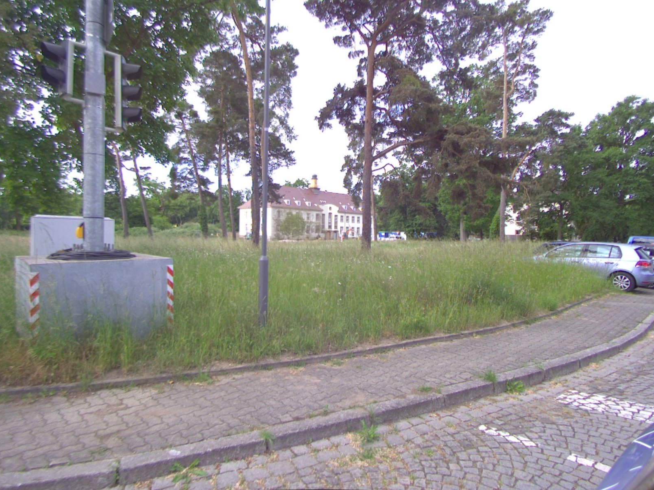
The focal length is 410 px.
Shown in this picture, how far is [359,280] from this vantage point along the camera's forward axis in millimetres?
6599

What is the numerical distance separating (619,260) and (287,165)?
47844 millimetres

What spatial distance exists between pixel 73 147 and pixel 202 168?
44.4 m

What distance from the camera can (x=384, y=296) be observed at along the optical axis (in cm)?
663

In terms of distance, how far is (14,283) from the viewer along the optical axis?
374 centimetres

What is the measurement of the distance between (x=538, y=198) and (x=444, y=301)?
196ft

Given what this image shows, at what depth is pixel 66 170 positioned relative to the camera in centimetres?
1723

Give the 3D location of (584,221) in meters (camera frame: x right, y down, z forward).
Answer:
(49.96, -4.49, 79.47)

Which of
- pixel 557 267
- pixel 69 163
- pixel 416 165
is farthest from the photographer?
pixel 416 165

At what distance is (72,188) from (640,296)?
2037cm

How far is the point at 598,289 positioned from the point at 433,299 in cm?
631

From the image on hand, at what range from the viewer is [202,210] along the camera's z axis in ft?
176

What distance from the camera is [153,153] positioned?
672 inches

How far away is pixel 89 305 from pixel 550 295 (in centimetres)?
792

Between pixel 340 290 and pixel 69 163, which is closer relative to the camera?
pixel 340 290

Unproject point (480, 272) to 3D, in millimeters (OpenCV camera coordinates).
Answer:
(2716, 478, 7220)

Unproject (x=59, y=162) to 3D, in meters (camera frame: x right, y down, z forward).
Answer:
(-11.19, -3.33, 16.74)

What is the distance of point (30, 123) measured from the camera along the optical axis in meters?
7.15

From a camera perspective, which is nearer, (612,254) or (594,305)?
(594,305)

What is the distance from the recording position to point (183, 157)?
187ft

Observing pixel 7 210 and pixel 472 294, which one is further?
pixel 7 210

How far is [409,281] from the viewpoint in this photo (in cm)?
676

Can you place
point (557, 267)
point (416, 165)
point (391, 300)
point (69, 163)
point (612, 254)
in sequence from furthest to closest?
point (416, 165) → point (69, 163) → point (612, 254) → point (557, 267) → point (391, 300)
